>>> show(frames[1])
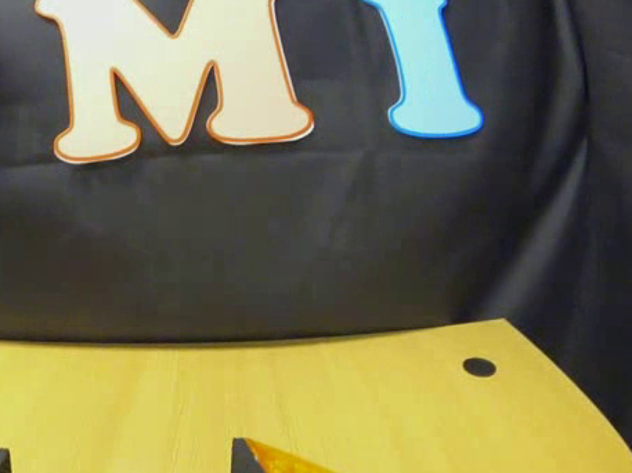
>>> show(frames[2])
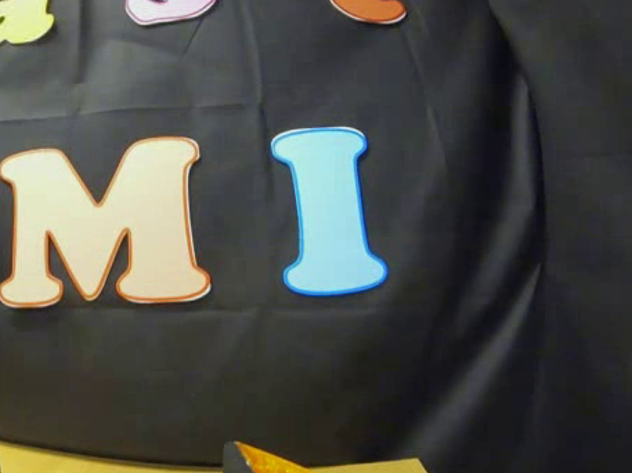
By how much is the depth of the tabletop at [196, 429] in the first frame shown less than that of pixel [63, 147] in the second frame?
19.4 cm
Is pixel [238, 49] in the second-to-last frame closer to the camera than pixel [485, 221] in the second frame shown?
yes
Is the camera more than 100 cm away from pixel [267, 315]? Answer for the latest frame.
no
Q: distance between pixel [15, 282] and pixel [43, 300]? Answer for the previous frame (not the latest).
about 5.3 cm
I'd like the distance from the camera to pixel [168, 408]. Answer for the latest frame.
about 64.2 cm
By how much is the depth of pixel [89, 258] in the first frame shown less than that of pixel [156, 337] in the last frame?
9.3 cm
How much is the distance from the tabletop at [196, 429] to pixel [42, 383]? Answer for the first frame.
about 23.5 cm
